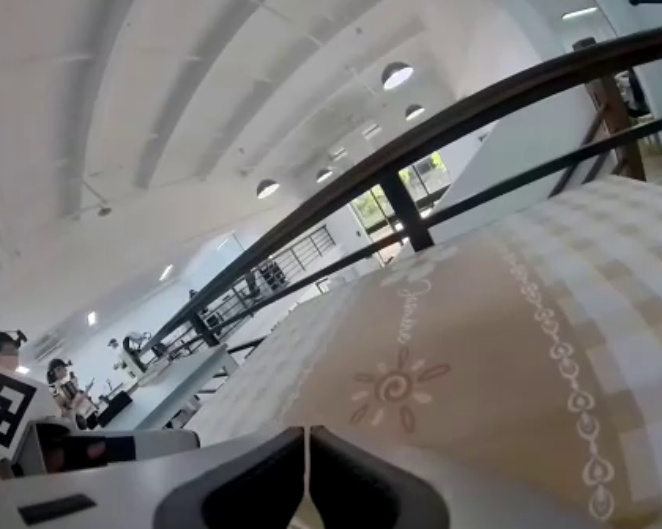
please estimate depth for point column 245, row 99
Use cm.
361.7 cm or so.
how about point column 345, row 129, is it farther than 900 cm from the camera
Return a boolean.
false
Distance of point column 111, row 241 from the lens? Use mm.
3193 mm or so.
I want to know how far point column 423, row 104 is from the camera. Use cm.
It's roughly 505.6 cm from the lens.
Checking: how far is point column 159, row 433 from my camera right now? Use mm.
I'd say 120 mm.
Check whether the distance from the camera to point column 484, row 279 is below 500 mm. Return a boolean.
true
